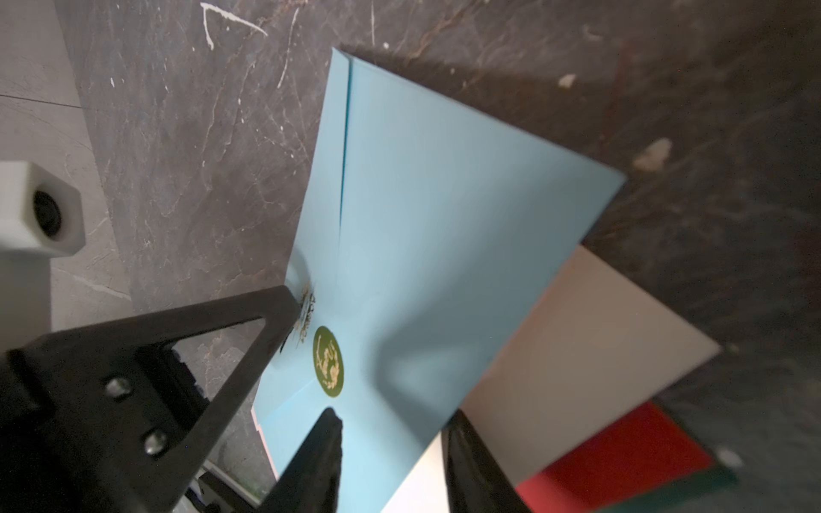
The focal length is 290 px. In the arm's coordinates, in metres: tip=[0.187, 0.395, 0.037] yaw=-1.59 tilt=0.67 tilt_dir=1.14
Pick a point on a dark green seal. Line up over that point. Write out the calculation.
Dark green seal: pixel (329, 367)
Where the gripper would land: (436, 380)
Offset right in the image ≈ -0.060 m
Offset up in the image ≈ -0.015 m (measured parallel to the ground, though from here the point appears above the landing spot)
Image right, in the arm's axes = (cos(yaw), sin(yaw)) = (cos(-1.59), sin(-1.59)) = (-0.019, -1.000)
Image up, in the arm's axes = (-sin(yaw), cos(yaw)) = (1.000, -0.019)
Move = offset right × image right + offset up × image up = -0.060 × (-0.019, -1.000) + (-0.015) × (1.000, -0.019) = (-0.014, 0.060) m
Target = tip + move = (0.187, 0.395) + (-0.014, 0.060) = (0.173, 0.455) m
Distance to move = √((-0.014)² + 0.060²) = 0.062 m
Lined up before moving (within 0.02 m)? 0.062 ≥ 0.02, so no
